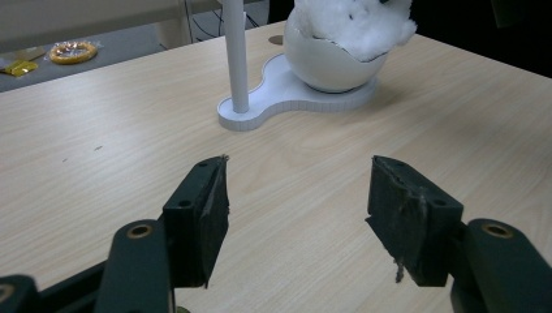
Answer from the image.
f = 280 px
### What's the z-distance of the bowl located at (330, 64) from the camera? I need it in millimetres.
325 millimetres

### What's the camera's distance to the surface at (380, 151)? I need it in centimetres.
31.5 centimetres

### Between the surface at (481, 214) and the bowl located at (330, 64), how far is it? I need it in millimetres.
214 millimetres

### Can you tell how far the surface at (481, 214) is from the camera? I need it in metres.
0.257 metres

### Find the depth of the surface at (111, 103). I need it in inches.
14.6 inches

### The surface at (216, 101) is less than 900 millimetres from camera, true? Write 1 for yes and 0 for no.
1

